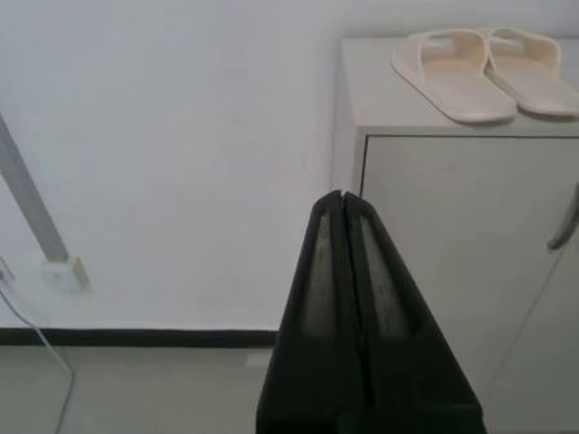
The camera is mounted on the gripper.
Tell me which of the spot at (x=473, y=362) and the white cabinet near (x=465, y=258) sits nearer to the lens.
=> white cabinet near (x=465, y=258)
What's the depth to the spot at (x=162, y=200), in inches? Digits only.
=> 24.1
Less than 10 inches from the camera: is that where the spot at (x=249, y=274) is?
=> no
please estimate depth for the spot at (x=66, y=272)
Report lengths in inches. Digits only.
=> 26.5
